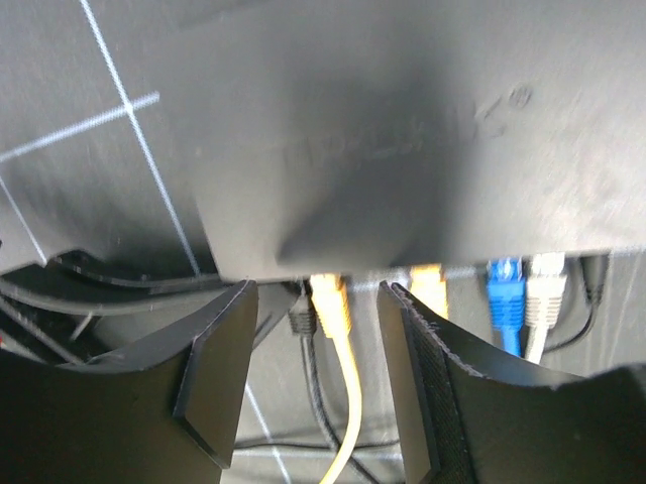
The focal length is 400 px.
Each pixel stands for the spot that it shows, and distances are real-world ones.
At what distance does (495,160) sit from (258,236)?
9.1cm

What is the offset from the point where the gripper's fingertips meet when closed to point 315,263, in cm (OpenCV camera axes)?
(-0.1, -0.9, 0.8)

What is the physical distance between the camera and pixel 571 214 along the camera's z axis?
125 mm

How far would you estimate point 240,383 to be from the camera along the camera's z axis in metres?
0.12

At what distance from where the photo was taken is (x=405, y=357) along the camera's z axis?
106 mm

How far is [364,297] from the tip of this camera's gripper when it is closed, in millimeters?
44

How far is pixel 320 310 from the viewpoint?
0.590ft

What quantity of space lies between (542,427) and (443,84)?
0.10m

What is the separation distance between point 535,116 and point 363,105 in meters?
0.05

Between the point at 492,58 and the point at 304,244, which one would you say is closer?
the point at 492,58

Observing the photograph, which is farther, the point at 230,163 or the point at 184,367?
the point at 230,163

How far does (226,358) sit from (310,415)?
0.14 meters

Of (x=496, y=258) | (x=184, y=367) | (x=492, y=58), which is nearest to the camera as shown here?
(x=184, y=367)

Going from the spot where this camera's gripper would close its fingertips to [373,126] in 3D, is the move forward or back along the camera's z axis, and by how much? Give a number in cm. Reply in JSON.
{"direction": "back", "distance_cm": 1.8}

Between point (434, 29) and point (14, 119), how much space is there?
0.694 ft

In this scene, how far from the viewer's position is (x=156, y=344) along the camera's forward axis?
83mm

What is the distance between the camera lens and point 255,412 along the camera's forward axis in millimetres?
239

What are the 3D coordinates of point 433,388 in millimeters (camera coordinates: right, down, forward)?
(22, 30, 80)

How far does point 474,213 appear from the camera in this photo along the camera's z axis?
0.13 meters

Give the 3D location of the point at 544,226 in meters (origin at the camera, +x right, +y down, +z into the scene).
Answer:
(0.072, -0.005, 0.129)

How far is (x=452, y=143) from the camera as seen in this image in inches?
4.99

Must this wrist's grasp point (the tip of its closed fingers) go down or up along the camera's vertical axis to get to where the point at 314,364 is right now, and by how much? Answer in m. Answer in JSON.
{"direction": "down", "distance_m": 0.047}

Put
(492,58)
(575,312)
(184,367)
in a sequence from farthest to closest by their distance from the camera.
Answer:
(575,312) → (492,58) → (184,367)

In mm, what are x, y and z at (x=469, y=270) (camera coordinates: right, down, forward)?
(62, 12, 168)

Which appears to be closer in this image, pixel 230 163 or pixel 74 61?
pixel 230 163

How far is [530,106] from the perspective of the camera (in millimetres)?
116

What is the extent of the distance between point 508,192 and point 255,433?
0.21 m
